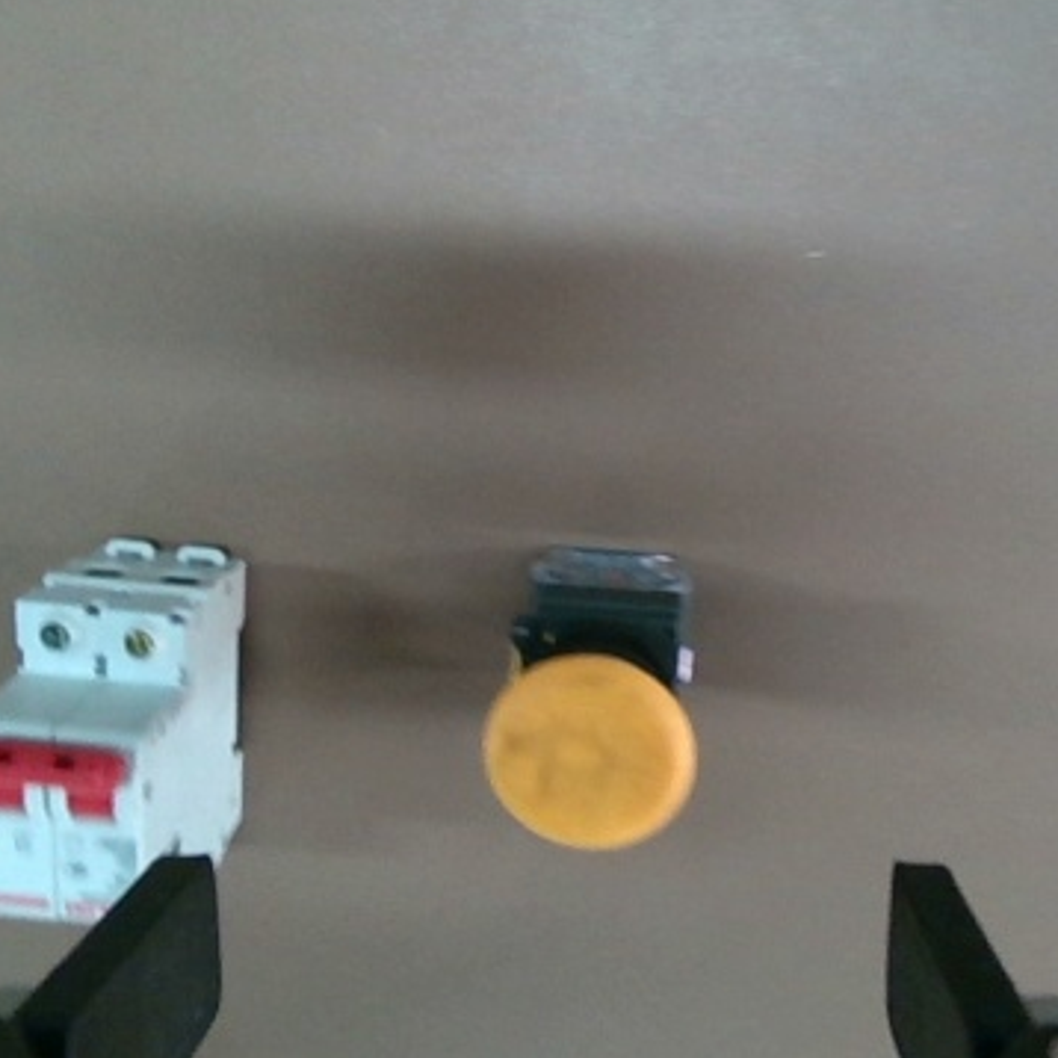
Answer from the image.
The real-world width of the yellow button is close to 39 millimeters.
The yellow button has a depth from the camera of 210 millimeters.
